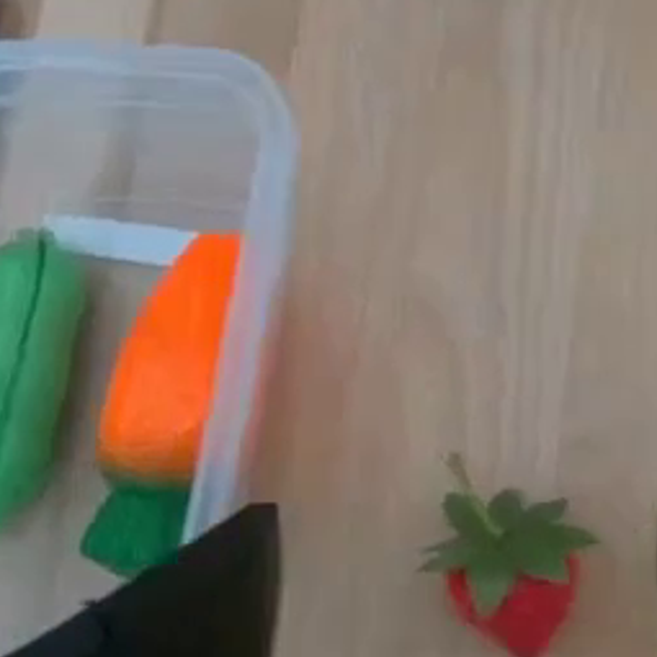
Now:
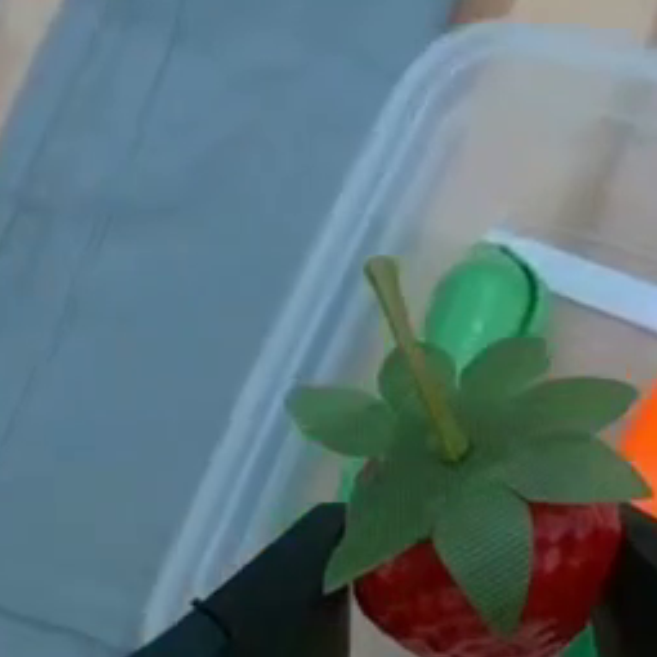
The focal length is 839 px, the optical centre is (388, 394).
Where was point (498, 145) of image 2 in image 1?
[42, 135]
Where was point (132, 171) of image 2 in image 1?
out of view
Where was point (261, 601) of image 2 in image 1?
on the gripper
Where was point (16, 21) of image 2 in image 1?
out of view
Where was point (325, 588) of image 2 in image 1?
on the gripper
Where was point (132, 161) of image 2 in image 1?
out of view
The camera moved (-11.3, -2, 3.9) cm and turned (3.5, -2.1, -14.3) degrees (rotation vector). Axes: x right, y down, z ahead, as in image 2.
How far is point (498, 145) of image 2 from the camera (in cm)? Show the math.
Match in image 1: (42, 135)
Lens distortion: small
Without the rotation = (42, 135) rotated by (-3.5, 2.1, 14.3) degrees = (149, 122)
Parallax in x = 149 - 498 = -349 px
Pixels from centre = 149 - 388 = -239 px
Depth = (focal length * move right - pixels from centre * move ahead) / parallax = (839 * (-11.3) - (-239) * 3.9) / (-349) = (-9480.7 - (-932.1)) / (-349) = -8548.6 / (-349) = 24.5 cm
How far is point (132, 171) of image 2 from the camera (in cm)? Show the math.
Match in image 1: out of view, so can't triangulate
Depth: about 25.0 cm
